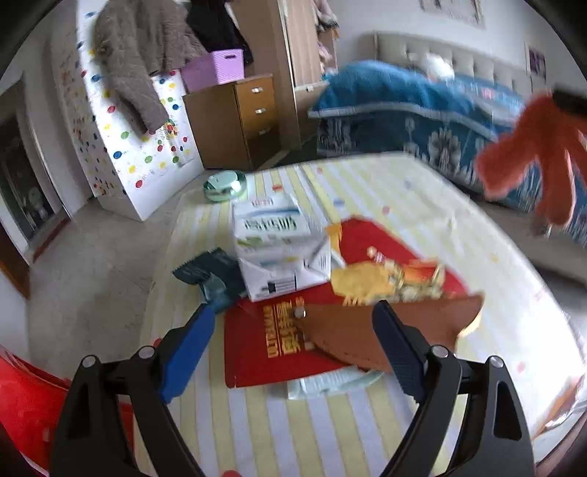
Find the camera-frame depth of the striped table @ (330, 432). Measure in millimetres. 106
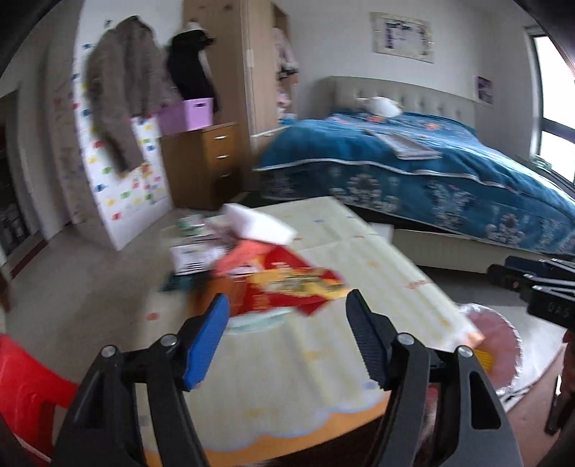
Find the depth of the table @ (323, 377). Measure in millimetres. 197
